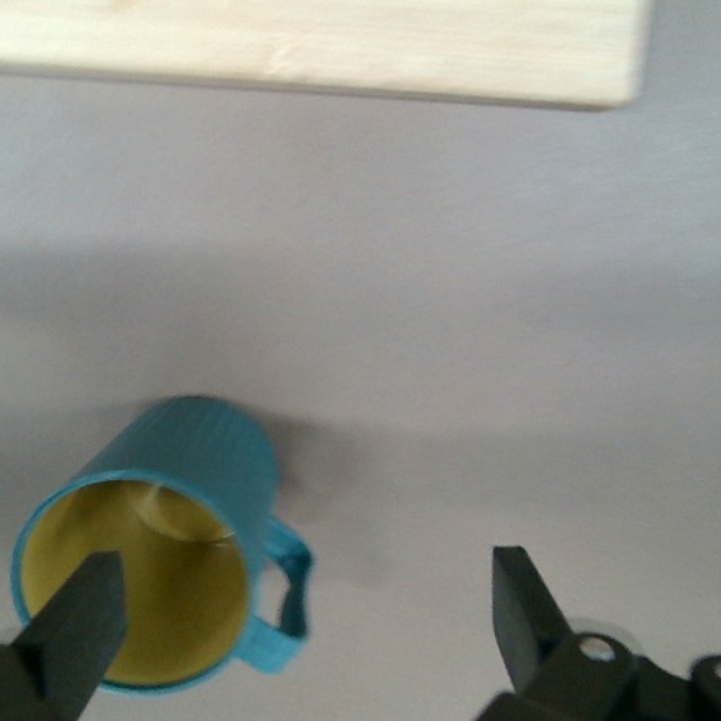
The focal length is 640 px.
In this image, how far are the gripper's fingertips from the cup at (176, 549)?
a. 23 centimeters b. 9 centimeters c. 6 centimeters d. 15 centimeters
d. 15 centimeters
